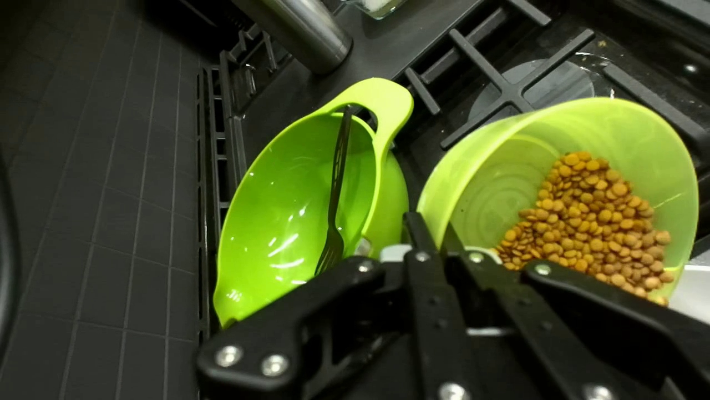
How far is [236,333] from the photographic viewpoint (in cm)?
9.1

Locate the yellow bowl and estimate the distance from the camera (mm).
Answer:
[493,183], 209 mm

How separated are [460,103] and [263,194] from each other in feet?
0.830

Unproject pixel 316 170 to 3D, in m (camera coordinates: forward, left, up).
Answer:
(0.397, 0.039, 0.029)

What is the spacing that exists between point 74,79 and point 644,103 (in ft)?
2.228

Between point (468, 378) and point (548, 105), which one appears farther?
point (548, 105)

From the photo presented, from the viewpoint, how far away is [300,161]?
0.393 meters

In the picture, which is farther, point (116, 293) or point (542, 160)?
point (116, 293)

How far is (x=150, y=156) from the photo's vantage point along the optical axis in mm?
610

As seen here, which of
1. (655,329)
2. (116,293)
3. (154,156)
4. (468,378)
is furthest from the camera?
(154,156)

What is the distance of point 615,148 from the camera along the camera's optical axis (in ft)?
0.618

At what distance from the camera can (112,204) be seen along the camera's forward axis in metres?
0.510

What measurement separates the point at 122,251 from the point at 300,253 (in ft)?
0.820

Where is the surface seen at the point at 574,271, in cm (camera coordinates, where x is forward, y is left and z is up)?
(12.1, -6.5, -2.1)

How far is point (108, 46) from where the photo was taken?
68.3 cm

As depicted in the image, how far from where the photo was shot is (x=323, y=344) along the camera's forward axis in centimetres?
10.3

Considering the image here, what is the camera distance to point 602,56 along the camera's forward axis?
0.385 m

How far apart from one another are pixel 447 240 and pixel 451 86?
365 millimetres
